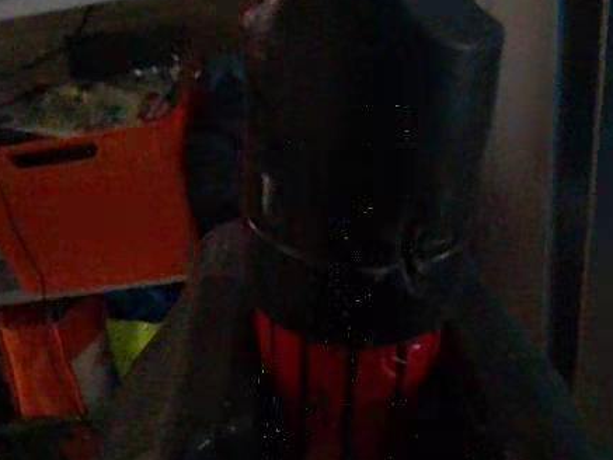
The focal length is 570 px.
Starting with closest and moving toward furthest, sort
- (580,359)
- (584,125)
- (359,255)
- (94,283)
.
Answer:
(359,255)
(584,125)
(580,359)
(94,283)

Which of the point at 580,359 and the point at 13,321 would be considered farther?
the point at 13,321

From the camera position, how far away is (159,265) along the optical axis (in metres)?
0.692

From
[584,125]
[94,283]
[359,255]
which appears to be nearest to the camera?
[359,255]

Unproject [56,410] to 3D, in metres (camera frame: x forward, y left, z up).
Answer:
(0.792, 0.350, -0.252)

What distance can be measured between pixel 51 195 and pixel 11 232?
0.075 m

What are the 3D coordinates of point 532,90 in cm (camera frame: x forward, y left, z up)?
(46.7, -18.3, 11.4)

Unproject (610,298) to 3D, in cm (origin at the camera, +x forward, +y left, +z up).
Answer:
(46.4, -24.2, -5.4)

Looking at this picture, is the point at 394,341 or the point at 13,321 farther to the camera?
the point at 13,321

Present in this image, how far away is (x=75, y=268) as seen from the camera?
689 mm

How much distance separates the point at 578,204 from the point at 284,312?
0.431 meters

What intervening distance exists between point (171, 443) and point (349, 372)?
2.0 cm

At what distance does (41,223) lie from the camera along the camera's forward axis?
2.131ft

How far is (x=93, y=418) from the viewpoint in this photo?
803mm

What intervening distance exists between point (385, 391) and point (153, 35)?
2.764 feet

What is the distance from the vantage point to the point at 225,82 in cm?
74.4

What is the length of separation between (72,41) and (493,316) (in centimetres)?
88.1

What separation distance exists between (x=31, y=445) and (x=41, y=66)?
1.918 feet

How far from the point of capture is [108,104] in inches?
28.39

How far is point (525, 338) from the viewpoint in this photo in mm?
66

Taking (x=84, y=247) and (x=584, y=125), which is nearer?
(x=584, y=125)

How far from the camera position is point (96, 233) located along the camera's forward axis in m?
0.661

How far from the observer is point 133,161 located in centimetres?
61.2
